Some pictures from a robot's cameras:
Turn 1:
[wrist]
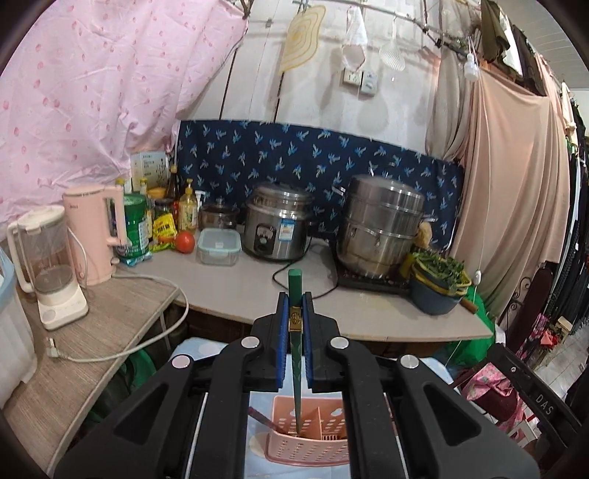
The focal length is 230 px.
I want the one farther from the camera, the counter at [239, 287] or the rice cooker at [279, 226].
the rice cooker
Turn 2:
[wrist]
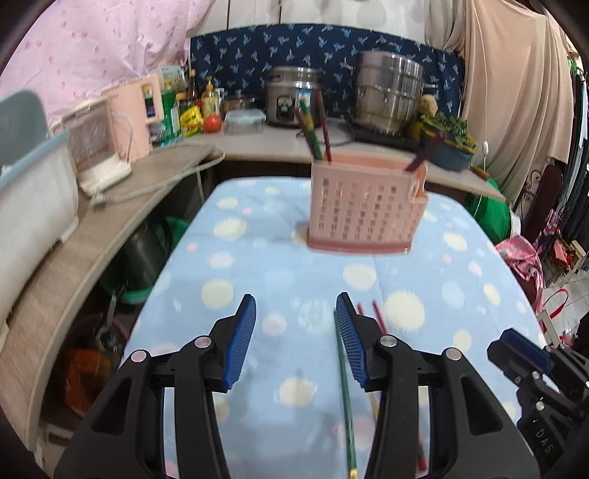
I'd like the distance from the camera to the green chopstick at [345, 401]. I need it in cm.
18.8 cm
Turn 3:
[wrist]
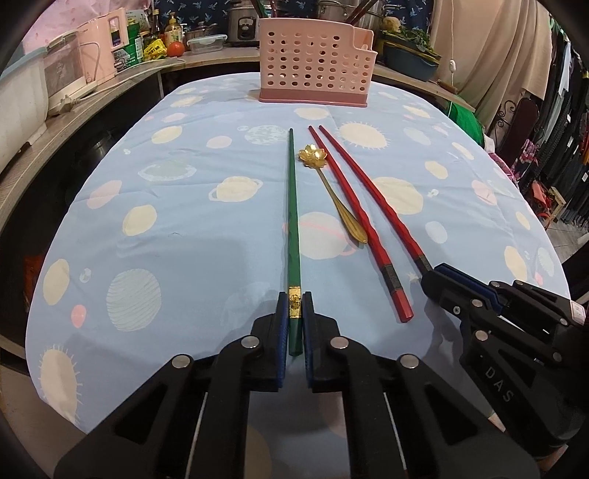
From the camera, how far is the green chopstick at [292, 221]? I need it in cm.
16.5 cm
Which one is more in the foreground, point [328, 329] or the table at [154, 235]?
point [328, 329]
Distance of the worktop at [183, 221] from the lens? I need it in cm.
16.1 cm
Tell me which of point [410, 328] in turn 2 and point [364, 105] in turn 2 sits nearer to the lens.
point [410, 328] in turn 2
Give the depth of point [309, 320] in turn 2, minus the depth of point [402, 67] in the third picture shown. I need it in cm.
-31.2 cm
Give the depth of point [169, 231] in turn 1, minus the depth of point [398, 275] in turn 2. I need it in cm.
45.3 cm
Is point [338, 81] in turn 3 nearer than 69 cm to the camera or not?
yes
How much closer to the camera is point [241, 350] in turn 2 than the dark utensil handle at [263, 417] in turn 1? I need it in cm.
7.6 cm
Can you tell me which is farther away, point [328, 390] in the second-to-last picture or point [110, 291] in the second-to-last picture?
point [110, 291] in the second-to-last picture
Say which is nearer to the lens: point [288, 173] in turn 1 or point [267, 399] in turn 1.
point [267, 399] in turn 1
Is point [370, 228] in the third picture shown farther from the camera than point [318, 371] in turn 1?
yes
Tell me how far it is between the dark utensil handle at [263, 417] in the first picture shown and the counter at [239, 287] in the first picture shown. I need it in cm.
49.1 cm
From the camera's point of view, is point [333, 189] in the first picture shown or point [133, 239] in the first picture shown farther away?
point [333, 189] in the first picture shown
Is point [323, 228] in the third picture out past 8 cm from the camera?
yes
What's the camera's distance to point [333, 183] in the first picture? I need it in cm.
98.7 cm
